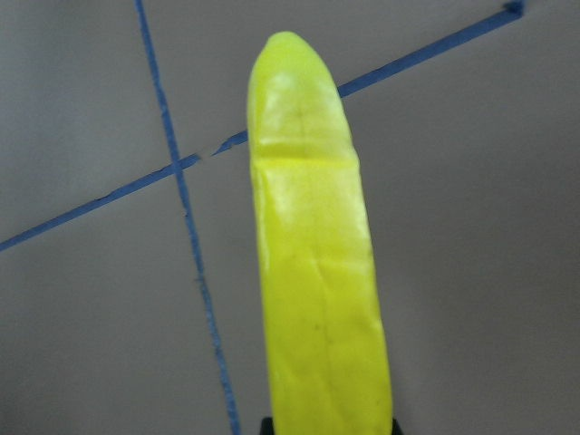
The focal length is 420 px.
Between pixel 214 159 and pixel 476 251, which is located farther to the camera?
pixel 214 159

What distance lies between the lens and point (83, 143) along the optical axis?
45.6 cm

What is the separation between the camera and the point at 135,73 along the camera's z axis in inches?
16.93

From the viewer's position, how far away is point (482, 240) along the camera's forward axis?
11.26 inches

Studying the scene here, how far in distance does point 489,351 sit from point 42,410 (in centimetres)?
46.0

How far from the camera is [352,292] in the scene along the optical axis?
5.22 inches

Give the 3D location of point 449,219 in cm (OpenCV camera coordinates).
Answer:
(11.1, 0.3, 29.6)

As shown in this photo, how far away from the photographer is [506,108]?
0.935 ft

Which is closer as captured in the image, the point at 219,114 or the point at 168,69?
the point at 219,114

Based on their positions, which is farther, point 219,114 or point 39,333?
point 39,333

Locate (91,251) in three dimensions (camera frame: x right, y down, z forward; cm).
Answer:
(-21.1, 3.7, 44.1)

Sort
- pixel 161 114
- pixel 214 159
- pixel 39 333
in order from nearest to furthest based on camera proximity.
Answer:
pixel 214 159
pixel 161 114
pixel 39 333

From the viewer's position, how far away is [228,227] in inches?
14.61

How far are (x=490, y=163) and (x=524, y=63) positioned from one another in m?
0.070

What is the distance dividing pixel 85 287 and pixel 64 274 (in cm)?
3.6

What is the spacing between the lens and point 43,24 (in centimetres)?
49.8

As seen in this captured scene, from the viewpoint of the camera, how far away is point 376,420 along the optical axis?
0.125 metres

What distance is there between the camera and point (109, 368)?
16.52 inches

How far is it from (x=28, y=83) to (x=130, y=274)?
28.1 cm

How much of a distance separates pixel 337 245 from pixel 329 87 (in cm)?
6.1

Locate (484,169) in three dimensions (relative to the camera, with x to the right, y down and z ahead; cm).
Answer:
(13.3, -3.2, 28.8)

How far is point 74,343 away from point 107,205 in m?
0.151

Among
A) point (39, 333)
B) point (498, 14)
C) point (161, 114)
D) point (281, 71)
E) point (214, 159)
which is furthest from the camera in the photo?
point (39, 333)
